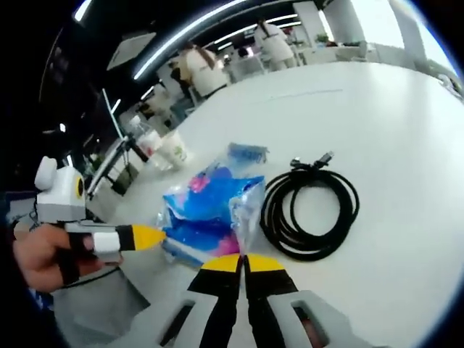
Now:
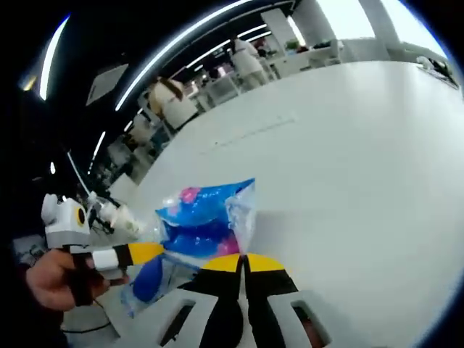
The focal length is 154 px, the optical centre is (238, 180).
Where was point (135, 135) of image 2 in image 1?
[151, 104]
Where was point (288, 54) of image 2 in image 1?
[317, 46]
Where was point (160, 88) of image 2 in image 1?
[193, 55]
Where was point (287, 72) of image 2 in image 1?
[314, 61]
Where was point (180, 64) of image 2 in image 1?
[207, 39]
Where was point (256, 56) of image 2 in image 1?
[287, 43]
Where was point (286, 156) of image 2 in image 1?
[343, 106]
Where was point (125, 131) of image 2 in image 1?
[141, 99]
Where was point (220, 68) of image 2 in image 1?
[248, 48]
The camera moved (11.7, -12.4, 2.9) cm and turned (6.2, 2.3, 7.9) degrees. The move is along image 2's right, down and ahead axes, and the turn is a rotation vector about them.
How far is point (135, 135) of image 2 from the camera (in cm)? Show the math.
In image 1: (151, 104)
Lens distortion: too large to triangulate
Depth ≈ 293.7 cm
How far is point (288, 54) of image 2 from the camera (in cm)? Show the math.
In image 1: (317, 46)
Lens distortion: too large to triangulate
Depth ≈ 212.2 cm
